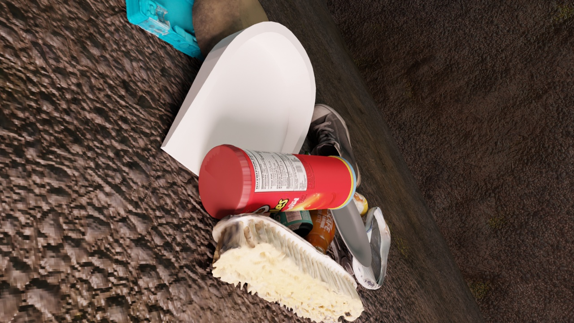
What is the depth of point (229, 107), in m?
0.55
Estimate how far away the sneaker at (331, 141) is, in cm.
94.9
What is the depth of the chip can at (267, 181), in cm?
54.1
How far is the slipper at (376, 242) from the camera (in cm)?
85.1
